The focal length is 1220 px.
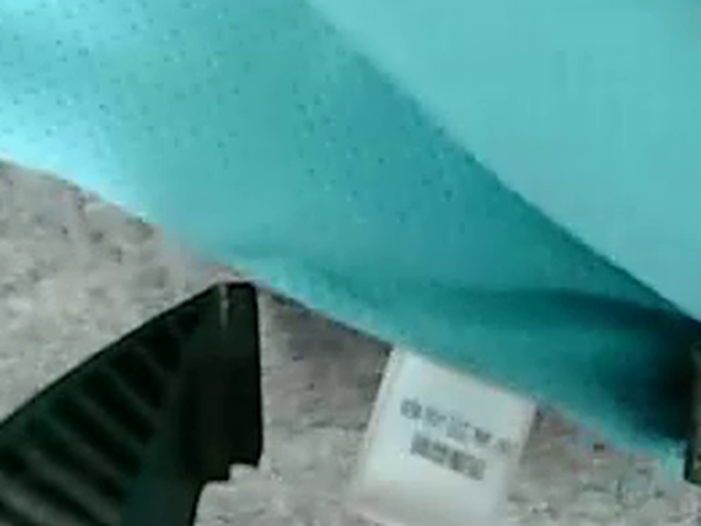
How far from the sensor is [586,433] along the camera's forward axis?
131 mm

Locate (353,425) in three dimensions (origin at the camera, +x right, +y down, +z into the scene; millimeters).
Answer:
(0, 18, 136)

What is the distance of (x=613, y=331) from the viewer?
0.401 ft

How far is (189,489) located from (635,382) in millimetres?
45

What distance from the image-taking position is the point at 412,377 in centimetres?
12.6

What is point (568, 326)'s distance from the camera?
12.2 cm

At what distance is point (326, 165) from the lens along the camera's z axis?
0.376 ft

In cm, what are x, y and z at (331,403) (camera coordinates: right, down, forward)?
(-0.2, 1.5, 13.5)

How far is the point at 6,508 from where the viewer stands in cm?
9.7

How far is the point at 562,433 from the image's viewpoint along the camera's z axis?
0.132 metres

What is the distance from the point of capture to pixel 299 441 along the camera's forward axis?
13.9 centimetres

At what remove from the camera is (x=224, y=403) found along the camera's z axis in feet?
0.392

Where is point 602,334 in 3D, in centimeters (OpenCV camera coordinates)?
(2.5, 0.7, 12.2)
